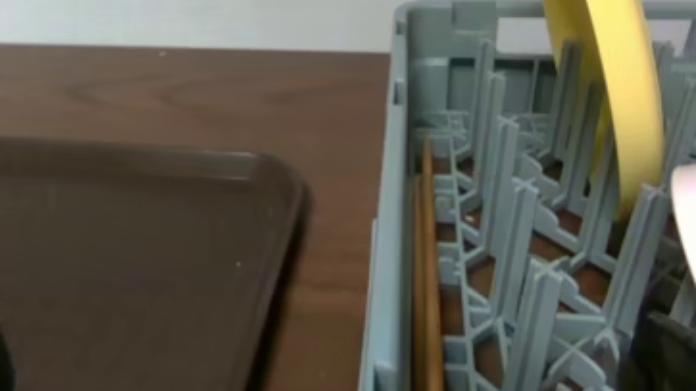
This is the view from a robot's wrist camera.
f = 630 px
pixel of the chopstick: <433, 334>
the surface at <218, 33> camera distance: 60.4 centimetres
